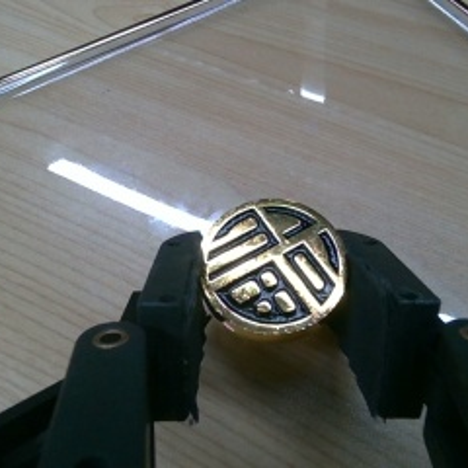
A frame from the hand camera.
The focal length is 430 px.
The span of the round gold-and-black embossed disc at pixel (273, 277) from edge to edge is 2.6 cm.
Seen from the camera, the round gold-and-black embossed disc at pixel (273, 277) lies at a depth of 7.7 cm.
